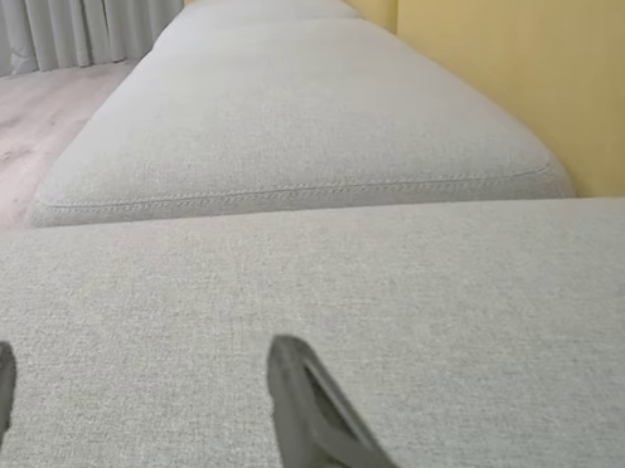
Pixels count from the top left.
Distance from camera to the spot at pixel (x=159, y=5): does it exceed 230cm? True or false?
True
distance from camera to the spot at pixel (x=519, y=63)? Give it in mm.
891
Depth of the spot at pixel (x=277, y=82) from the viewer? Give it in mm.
927
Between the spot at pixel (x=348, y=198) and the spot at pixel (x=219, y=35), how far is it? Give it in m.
0.89
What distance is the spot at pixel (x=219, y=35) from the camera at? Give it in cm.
142
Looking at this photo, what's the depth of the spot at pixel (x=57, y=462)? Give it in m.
0.22
